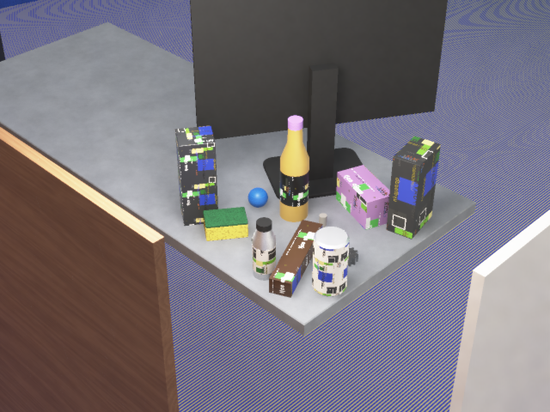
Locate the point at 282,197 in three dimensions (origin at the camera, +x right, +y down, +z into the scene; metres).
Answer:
(0.015, -0.017, 1.899)

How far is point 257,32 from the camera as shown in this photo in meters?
1.818

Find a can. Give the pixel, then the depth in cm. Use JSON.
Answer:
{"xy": [330, 261], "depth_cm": 167.5}

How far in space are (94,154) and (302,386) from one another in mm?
1039

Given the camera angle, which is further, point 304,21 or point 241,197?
point 241,197

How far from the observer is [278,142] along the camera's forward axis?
7.145 feet

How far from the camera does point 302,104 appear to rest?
1940 mm

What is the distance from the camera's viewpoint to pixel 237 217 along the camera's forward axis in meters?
1.867

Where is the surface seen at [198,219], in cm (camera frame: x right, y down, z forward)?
(-15.8, 2.8, 190.4)

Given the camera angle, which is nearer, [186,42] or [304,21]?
[304,21]

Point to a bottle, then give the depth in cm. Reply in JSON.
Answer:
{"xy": [264, 249], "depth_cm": 172.2}

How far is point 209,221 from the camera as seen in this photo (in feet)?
6.084

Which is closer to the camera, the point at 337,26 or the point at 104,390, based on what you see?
the point at 104,390

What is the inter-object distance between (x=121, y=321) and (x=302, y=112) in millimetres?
707

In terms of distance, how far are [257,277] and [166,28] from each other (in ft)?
10.659

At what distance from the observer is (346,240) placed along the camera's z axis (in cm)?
167.2

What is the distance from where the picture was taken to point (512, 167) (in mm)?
3728

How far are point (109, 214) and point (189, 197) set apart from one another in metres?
0.562

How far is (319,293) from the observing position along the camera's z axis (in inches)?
68.05
